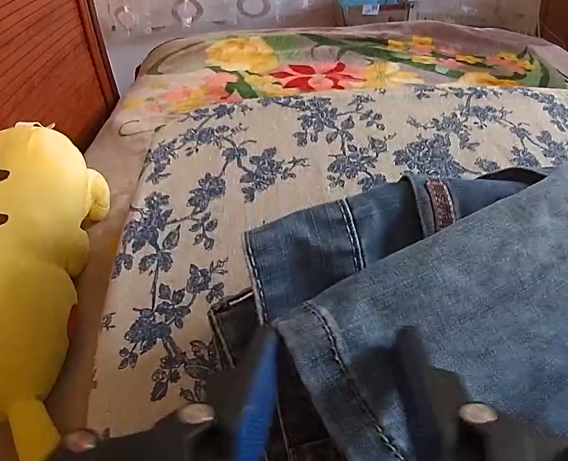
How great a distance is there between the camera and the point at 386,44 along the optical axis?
108.0 centimetres

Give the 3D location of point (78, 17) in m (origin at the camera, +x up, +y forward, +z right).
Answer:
(0.557, 0.847, -0.567)

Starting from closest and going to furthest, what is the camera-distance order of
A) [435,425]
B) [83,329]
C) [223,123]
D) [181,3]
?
[435,425], [223,123], [83,329], [181,3]

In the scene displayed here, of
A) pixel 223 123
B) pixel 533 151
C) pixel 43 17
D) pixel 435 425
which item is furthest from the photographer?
pixel 43 17

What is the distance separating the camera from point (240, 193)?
258 mm

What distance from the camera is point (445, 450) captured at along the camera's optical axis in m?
0.06

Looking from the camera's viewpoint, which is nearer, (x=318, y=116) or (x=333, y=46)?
(x=318, y=116)

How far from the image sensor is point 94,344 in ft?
1.39

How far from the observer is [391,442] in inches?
3.80

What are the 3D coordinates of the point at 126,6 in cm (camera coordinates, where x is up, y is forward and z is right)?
(111.7, 167.4, -83.1)

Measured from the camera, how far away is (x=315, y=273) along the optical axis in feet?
0.47

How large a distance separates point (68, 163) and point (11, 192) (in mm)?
93

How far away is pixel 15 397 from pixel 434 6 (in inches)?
85.21

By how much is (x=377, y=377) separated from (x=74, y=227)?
48.3 centimetres

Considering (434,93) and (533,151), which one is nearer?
(533,151)

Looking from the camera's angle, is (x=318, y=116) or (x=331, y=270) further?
(x=318, y=116)

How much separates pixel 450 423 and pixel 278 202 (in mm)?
191

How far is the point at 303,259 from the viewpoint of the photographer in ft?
0.47

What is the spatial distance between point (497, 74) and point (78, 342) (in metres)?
1.15

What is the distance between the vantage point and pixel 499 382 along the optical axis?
0.333 feet

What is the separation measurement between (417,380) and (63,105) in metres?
0.98

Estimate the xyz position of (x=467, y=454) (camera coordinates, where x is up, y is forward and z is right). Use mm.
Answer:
(-43, 61, 33)

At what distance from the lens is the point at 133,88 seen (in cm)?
101.8
